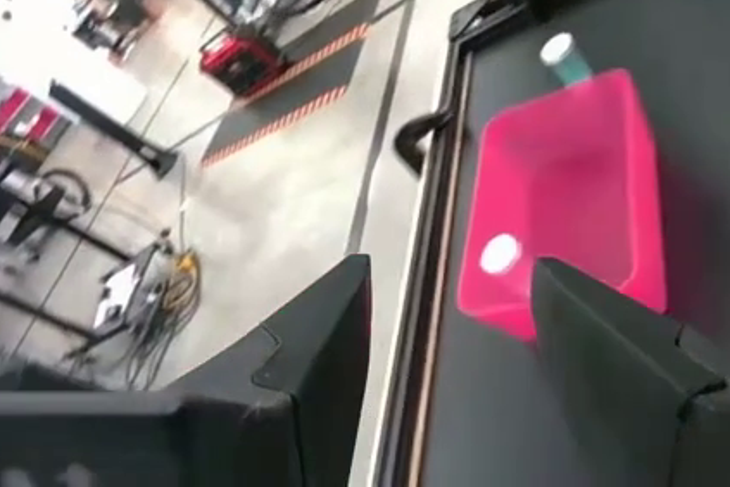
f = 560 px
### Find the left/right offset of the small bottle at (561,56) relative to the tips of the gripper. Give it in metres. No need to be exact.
0.13 m right, approximately.

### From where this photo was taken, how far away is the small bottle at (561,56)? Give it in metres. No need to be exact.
That's 0.49 m.

